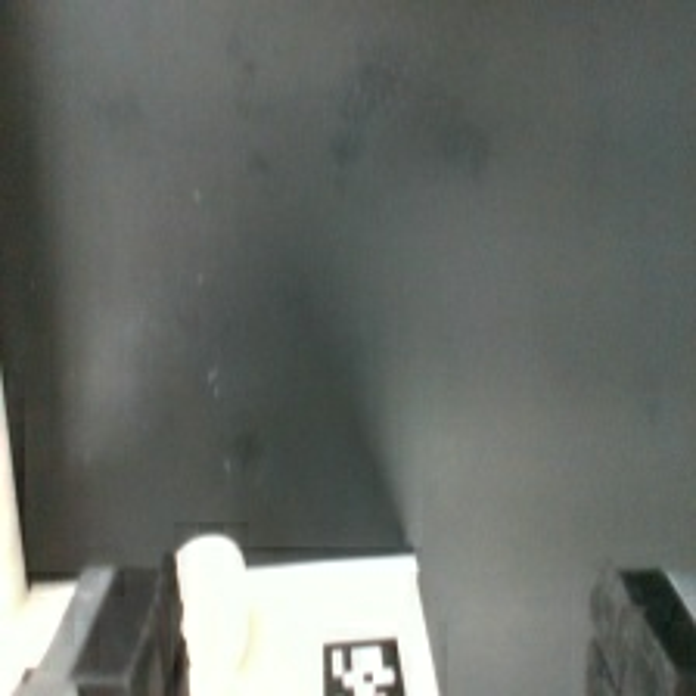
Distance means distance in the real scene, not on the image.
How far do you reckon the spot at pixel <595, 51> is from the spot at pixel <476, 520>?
That's roughly 3.2 inches.
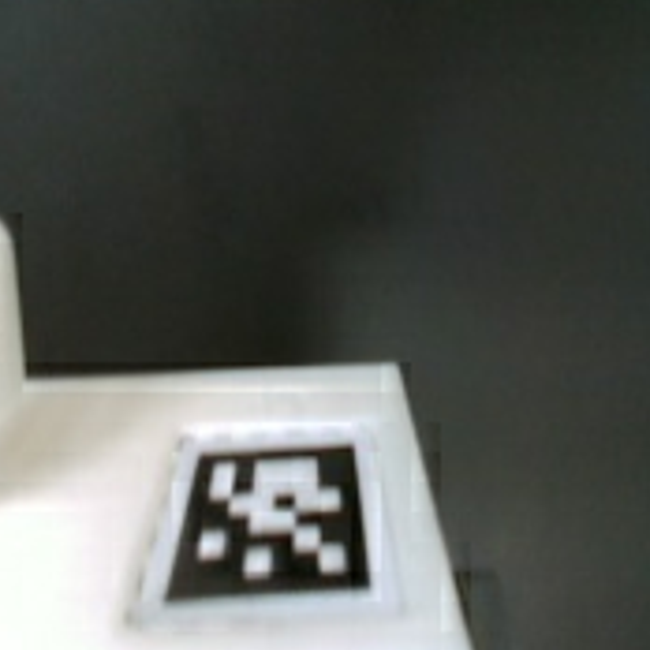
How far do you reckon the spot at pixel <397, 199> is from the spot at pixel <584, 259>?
That's roughly 1.6 inches.
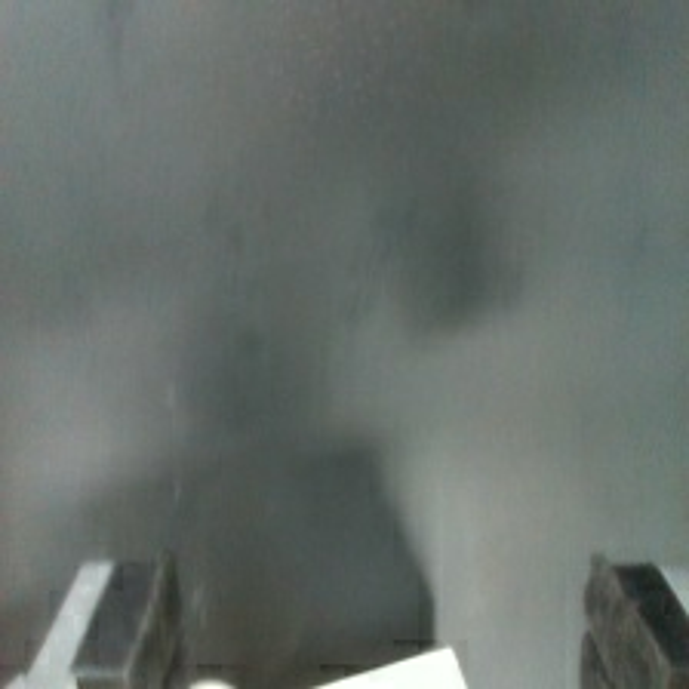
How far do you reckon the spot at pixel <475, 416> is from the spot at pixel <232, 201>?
That's roughly 2.5 inches.
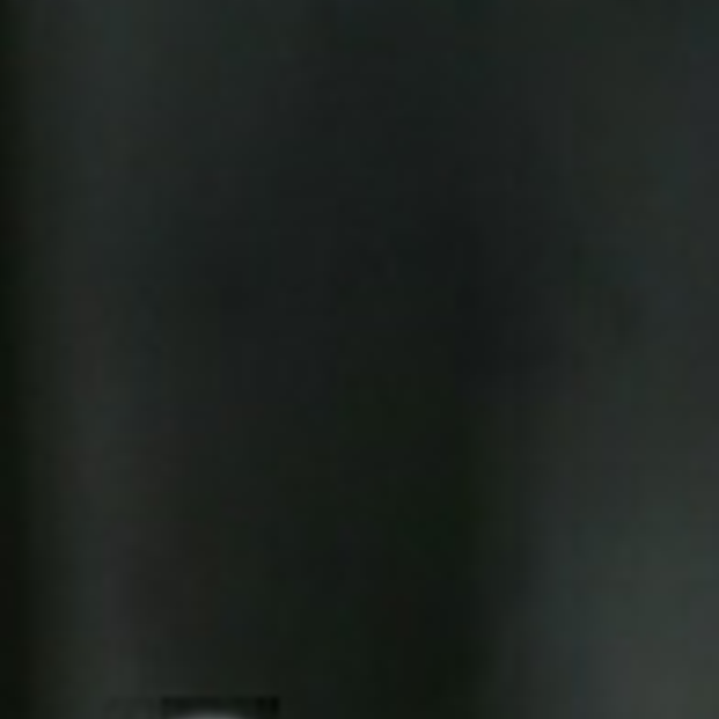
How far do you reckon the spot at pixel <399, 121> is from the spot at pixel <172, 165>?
That's roughly 1.5 inches.
